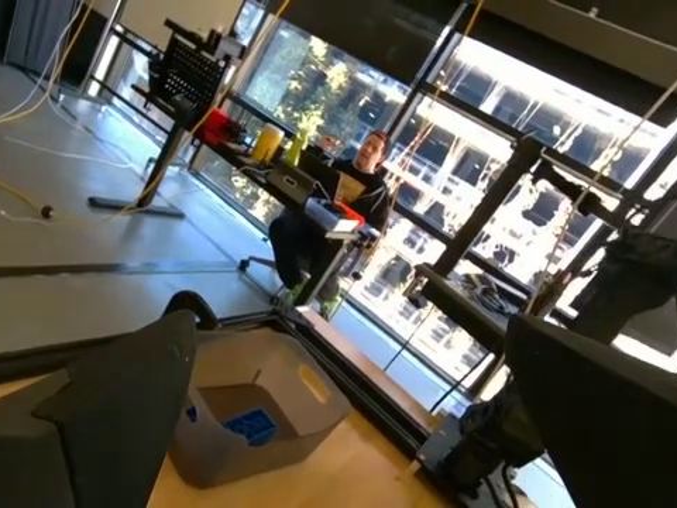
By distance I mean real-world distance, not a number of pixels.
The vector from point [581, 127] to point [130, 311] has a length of 3.070 metres.
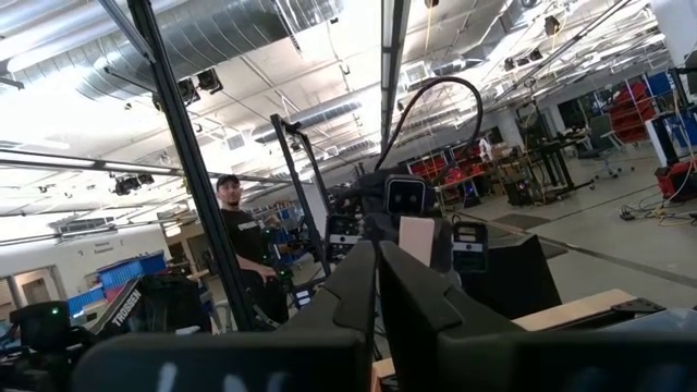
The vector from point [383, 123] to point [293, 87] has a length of 1.492 metres.
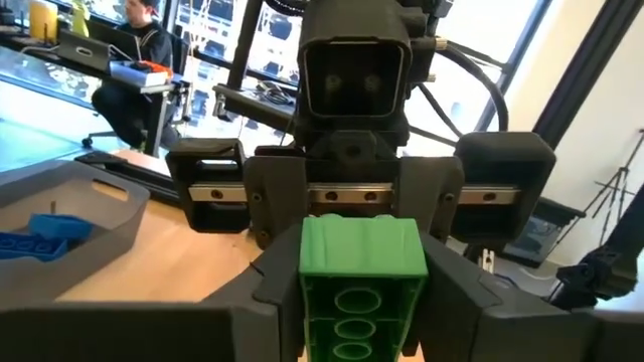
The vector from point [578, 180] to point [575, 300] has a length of 3.052 metres.
